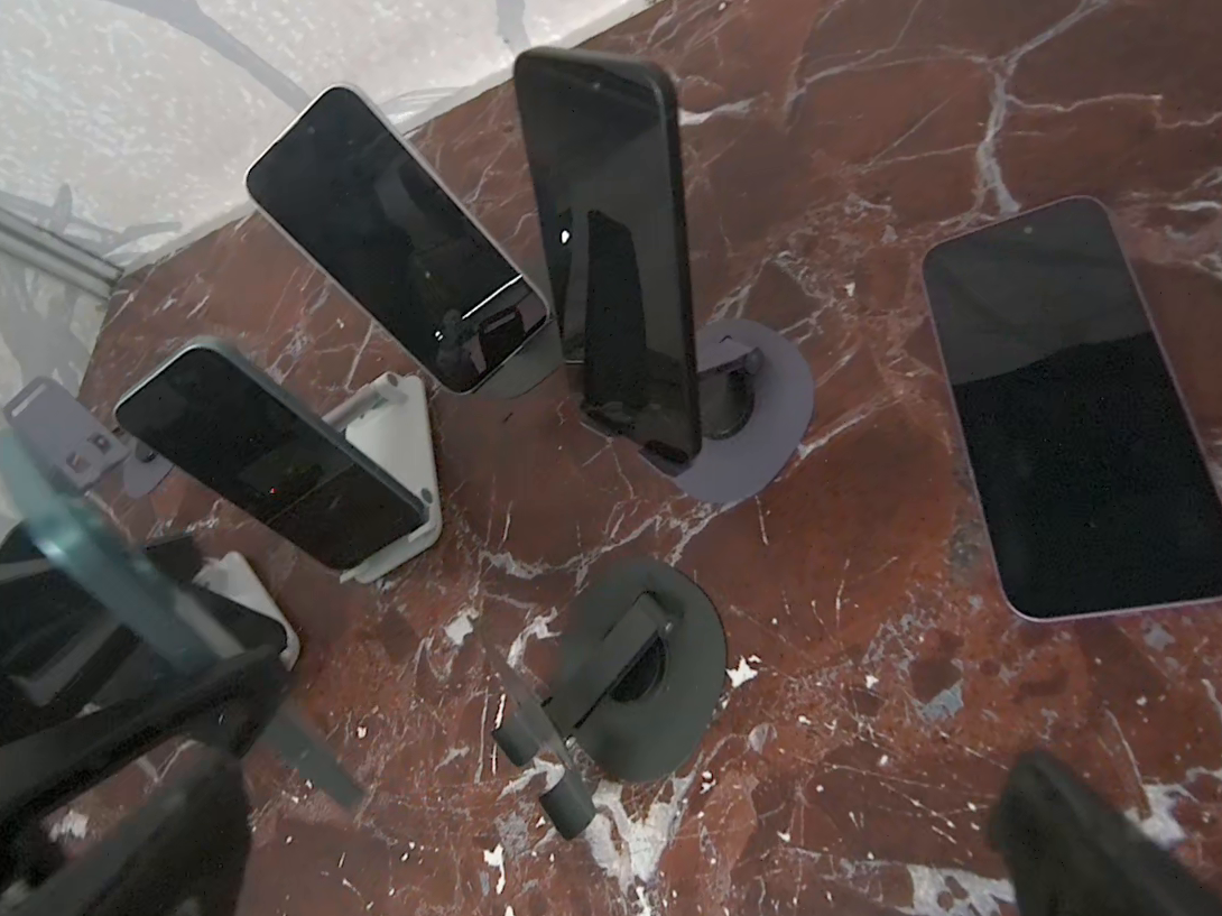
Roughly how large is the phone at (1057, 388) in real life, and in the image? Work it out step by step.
Real size: about 14.4 cm
Endpoints: (998, 223), (1136, 609)
Apparent size = sqrt((1136 - 998)^2 + (609 - 223)^2) = 410 px
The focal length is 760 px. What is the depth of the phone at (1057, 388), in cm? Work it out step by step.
Distance = focal length * real size / apparent size = 760 * 14.4 / 410 = 26.7 cm
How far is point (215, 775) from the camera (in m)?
0.088
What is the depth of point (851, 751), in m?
0.277
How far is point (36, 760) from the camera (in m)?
0.170
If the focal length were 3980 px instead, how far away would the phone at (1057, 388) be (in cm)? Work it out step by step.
Distance = focal length * real size / apparent size = 3980 * 14.4 / 410 = 139.8 cm
